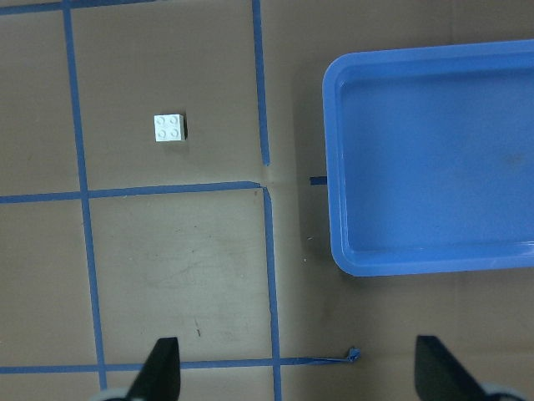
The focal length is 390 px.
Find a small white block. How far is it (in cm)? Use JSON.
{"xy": [169, 129], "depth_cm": 47.7}
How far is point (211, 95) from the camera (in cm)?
49.0
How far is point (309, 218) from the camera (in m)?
0.499
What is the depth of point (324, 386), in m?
0.518
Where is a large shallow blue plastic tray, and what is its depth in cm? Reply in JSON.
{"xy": [429, 125], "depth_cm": 48.0}
